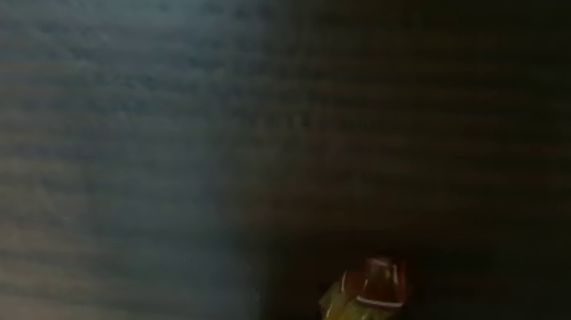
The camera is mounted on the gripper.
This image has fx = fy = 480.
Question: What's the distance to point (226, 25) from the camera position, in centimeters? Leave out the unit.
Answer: 7.3

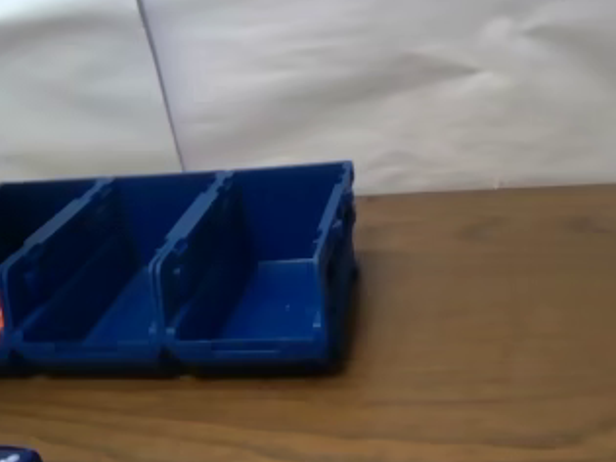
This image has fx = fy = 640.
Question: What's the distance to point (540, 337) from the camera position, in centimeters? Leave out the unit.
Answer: 38.9

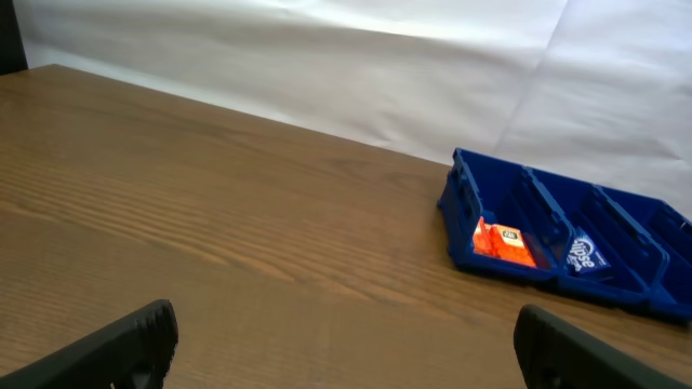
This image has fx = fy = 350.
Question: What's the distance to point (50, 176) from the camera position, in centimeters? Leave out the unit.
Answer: 36.6

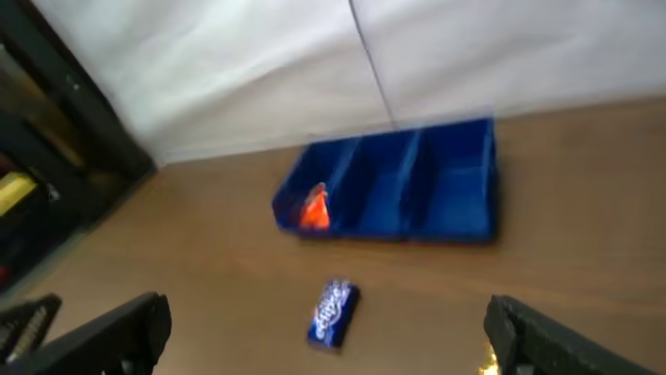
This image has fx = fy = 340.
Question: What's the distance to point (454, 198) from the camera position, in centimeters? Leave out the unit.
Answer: 46.4

